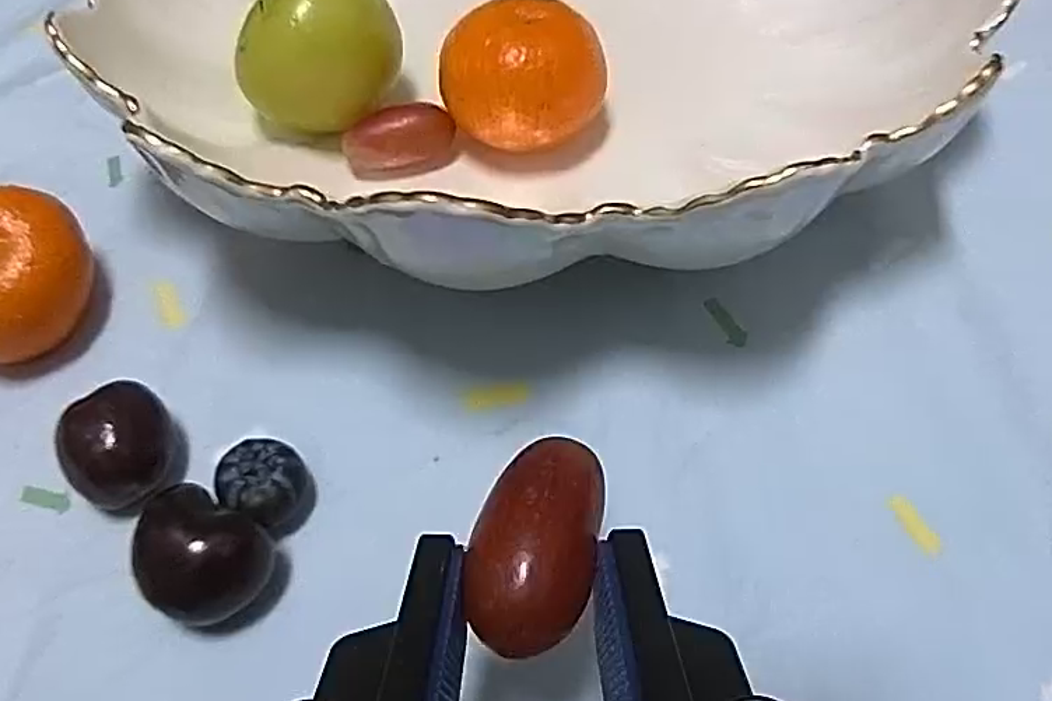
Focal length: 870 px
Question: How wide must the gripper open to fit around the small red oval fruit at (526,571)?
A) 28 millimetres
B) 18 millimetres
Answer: B)

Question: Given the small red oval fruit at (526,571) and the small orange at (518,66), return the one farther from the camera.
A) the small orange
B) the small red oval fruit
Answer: A)

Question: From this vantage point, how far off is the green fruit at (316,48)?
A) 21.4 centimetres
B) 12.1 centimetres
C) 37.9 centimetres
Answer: A)

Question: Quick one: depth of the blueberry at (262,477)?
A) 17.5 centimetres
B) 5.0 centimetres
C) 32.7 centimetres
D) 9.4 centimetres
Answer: A)

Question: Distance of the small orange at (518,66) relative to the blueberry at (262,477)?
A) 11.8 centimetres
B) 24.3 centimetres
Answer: A)

